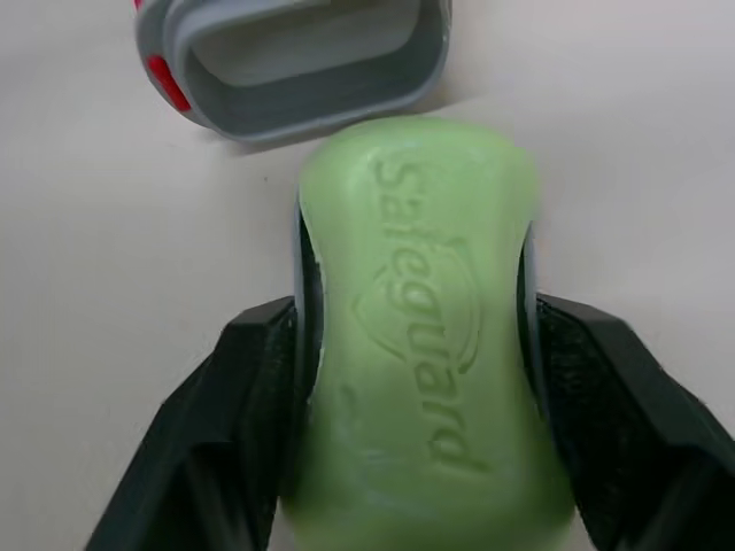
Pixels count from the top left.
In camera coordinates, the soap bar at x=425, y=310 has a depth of 7.5 centimeters.
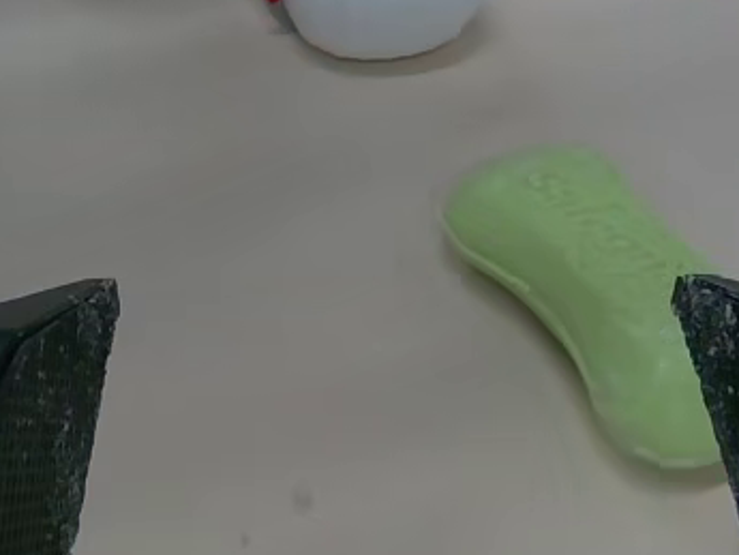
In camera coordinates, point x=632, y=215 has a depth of 19.2 centimeters.
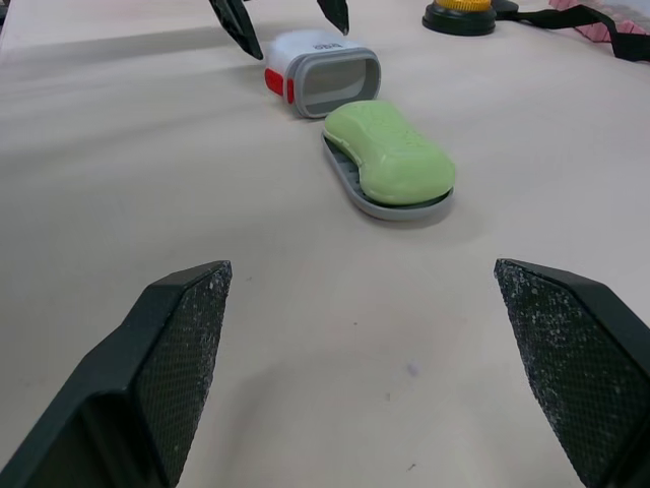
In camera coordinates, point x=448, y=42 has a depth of 41.2 centimeters.
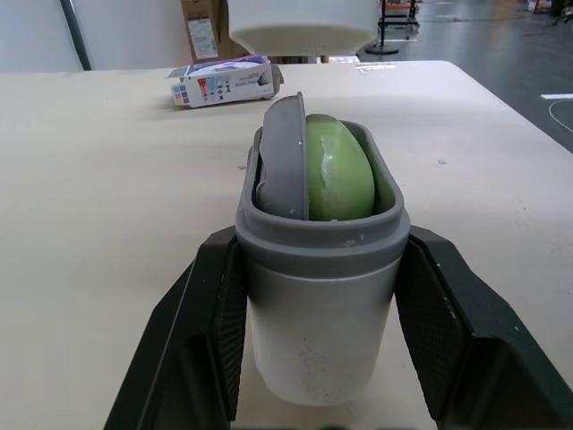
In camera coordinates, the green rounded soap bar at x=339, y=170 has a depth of 8.3 centimeters.
